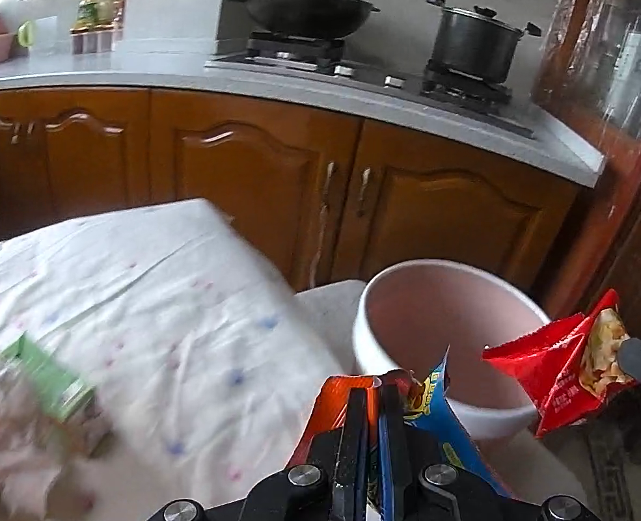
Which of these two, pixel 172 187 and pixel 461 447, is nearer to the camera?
pixel 461 447

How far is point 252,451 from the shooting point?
23.5cm

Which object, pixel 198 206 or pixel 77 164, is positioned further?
pixel 77 164

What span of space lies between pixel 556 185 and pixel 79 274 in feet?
2.570

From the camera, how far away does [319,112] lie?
70.7 cm

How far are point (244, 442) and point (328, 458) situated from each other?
0.179 m

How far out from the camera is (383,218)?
80.3 centimetres

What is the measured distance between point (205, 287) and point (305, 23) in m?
0.745

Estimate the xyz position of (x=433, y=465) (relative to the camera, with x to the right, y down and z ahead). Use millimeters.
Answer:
(24, 44, 76)

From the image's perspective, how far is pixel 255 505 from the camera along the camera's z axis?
0.214 feet

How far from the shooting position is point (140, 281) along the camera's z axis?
35.1 centimetres

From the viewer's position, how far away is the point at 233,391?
27.2cm

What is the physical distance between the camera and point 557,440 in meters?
0.982

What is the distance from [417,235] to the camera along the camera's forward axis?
0.806 m

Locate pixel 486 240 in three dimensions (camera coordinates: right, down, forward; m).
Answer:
(0.338, -0.046, 0.776)

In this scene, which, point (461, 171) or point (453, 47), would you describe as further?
point (453, 47)

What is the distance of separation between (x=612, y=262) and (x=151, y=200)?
38.84 inches

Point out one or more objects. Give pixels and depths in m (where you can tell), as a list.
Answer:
- pink bin (455,347)
- green carton (49,382): 0.201 m
- orange-and-blue snack wrapper (440,421): 0.106 m
- table (140,311): 0.322 m
- red bag (567,369): 0.160 m
